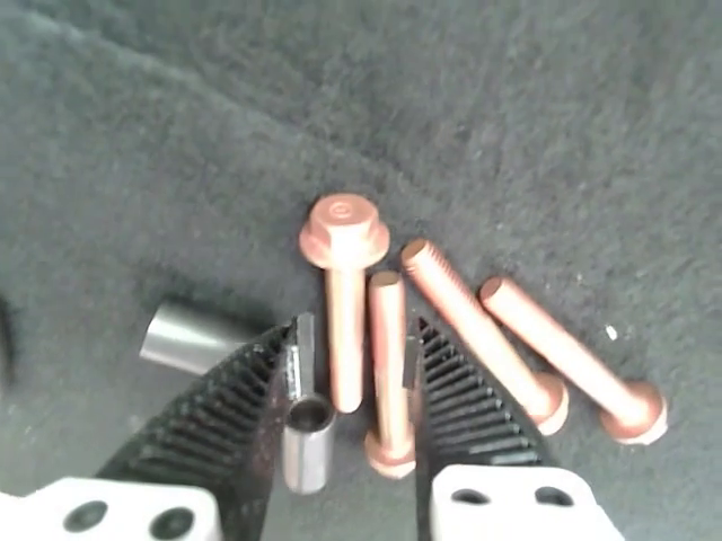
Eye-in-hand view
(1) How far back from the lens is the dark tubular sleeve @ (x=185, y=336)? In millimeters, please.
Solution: 138
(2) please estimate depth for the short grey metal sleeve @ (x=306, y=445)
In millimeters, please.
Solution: 148
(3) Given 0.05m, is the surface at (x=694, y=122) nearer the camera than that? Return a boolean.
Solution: false
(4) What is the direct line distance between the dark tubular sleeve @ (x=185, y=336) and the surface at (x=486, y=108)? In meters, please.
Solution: 0.095
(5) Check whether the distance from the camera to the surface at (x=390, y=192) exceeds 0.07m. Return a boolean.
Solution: true
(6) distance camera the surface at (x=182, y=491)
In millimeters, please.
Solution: 73
